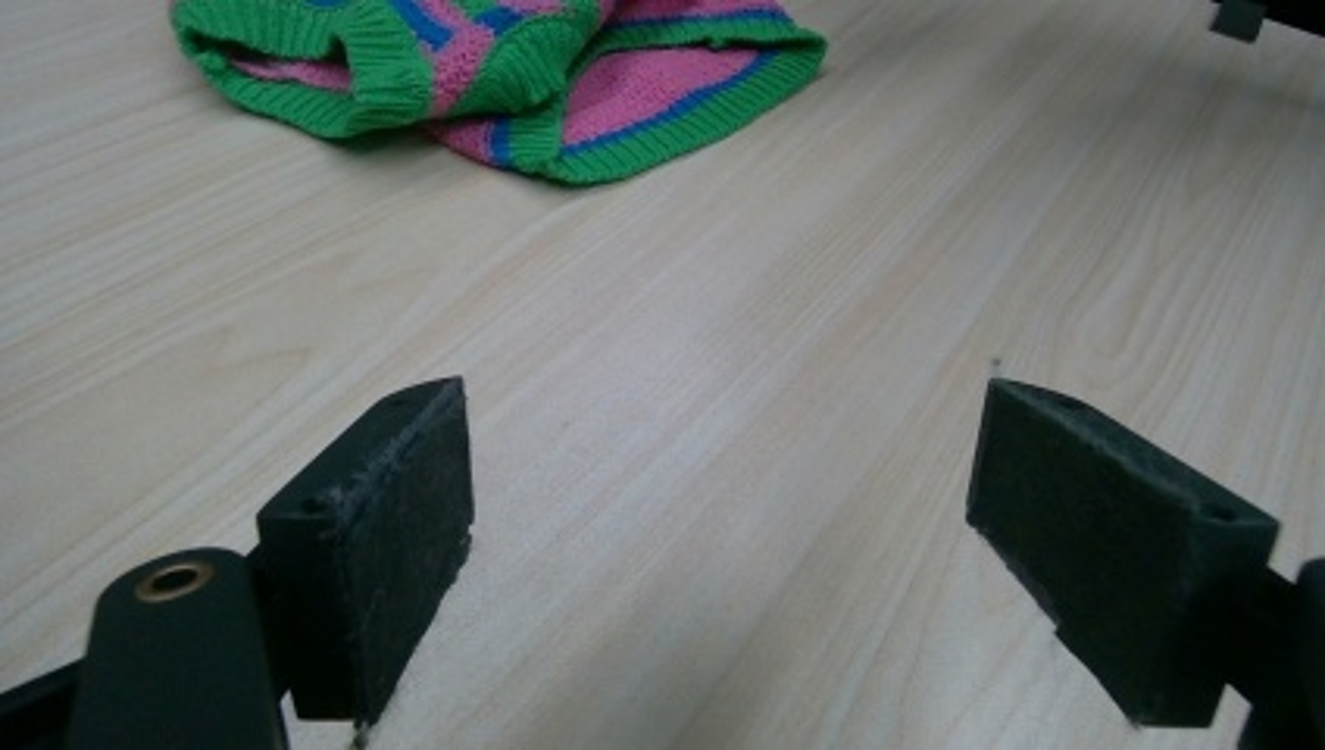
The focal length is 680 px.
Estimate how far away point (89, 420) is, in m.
0.161
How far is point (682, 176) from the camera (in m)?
0.234
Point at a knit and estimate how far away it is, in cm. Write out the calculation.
Position in the image: (573, 89)
Opposite edges: (223, 92), (795, 92)
Apparent span = 795 − 223 = 572 px
Real span ≈ 21.0 cm
Distance = focal length × real span ÷ apparent span = 680 × 21.0 ÷ 572 = 25.0 cm
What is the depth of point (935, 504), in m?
0.165
